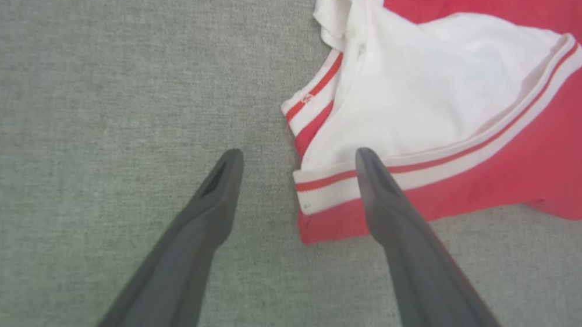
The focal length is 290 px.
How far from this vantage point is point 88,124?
12.6cm

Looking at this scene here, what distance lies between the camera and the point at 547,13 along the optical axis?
0.518 ft

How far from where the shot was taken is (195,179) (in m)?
0.130

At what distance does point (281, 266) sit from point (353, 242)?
3.5 centimetres

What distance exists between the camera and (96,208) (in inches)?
4.89

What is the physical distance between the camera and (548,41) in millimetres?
132

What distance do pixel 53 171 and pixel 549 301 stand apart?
261 millimetres

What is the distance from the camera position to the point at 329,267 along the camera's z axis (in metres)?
0.138

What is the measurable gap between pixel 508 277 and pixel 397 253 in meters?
0.130

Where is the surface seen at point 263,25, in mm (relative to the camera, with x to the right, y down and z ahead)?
(-14, -70, 140)

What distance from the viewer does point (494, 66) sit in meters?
0.127

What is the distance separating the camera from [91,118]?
0.127 m

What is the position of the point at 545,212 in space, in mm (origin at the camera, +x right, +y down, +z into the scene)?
(148, 29, 156)

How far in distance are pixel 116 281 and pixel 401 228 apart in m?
0.115

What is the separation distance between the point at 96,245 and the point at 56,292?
0.075ft

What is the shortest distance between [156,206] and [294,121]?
7.0 cm

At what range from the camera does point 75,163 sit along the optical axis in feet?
0.408

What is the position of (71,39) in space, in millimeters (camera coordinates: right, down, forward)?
(-100, -56, 128)
